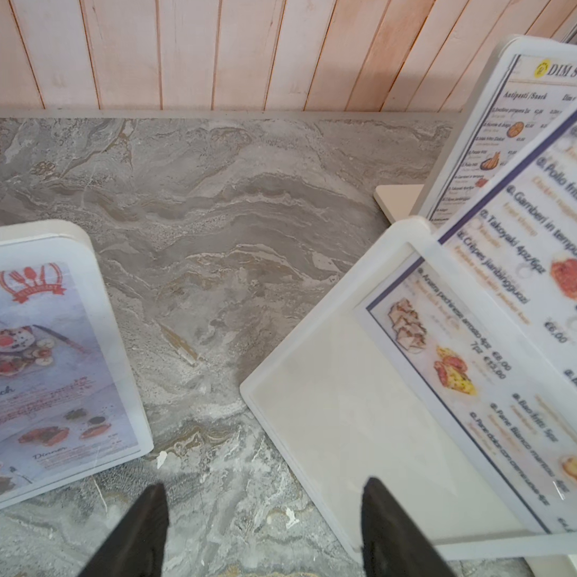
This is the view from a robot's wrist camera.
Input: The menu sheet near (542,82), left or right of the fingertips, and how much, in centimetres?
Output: 23 centimetres to the right
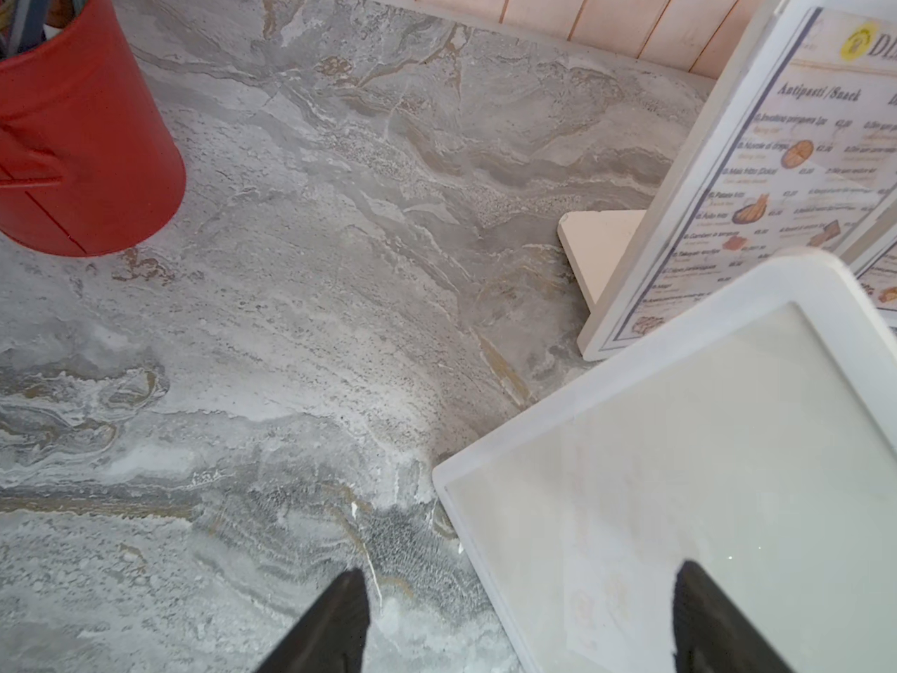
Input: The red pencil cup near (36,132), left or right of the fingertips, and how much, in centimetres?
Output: 18 centimetres to the left
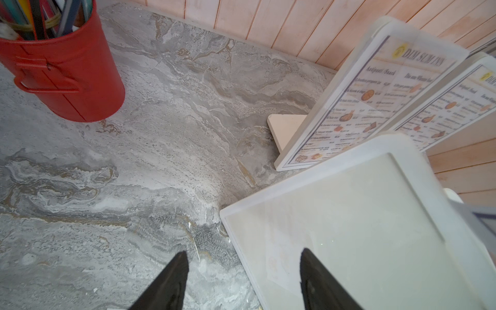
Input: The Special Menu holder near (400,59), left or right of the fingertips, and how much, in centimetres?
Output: 16 centimetres to the right
